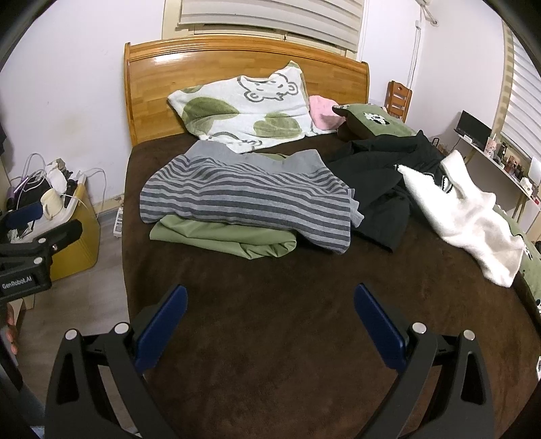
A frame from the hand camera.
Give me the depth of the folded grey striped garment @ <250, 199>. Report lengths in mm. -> 326 millimetres
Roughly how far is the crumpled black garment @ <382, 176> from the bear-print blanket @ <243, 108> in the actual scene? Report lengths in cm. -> 60.9 centimetres
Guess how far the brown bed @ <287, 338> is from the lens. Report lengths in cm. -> 27.6 centimetres
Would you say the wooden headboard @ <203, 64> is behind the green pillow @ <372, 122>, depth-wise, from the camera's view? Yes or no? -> No
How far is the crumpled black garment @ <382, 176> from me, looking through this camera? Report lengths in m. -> 0.509 metres
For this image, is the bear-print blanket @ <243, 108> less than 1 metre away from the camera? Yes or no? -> Yes
